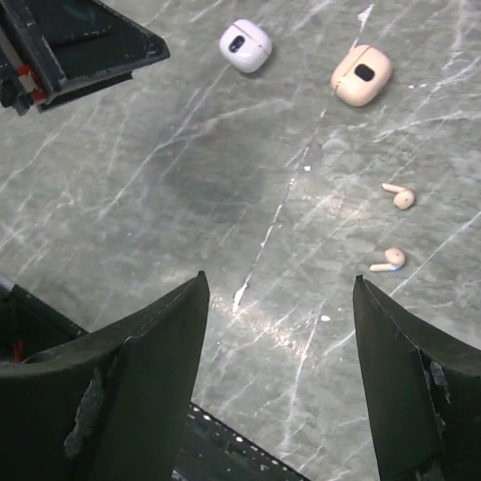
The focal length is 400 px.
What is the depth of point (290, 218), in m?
0.380
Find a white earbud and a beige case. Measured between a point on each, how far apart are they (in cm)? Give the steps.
White earbud: pixel (404, 199), depth ≈ 34.0 cm
Beige case: pixel (362, 74), depth ≈ 35.3 cm
Gap in the image plane ≈ 11.9 cm
Depth gap = 35.3 − 34.0 = 1.3 cm
Straight-line distance = √(gap in the image plane² + depth gap²) = √(11.9² + 1.3²) = 12.0 cm
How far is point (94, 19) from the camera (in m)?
0.237
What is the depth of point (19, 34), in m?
0.205
